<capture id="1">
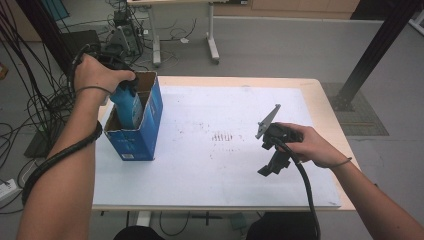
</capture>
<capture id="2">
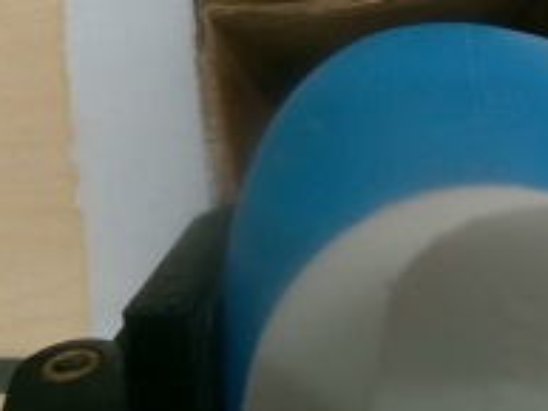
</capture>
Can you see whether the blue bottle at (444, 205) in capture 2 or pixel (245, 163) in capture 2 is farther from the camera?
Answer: Pixel (245, 163) in capture 2, I'd say.
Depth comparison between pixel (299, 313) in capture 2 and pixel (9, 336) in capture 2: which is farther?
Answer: It would be pixel (9, 336) in capture 2.
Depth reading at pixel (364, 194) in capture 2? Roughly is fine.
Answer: Roughly 7 cm from the viewpoint.
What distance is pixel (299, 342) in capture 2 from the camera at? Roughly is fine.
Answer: It's roughly 6 cm from the lens.
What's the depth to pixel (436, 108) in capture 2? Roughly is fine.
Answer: 8 cm.
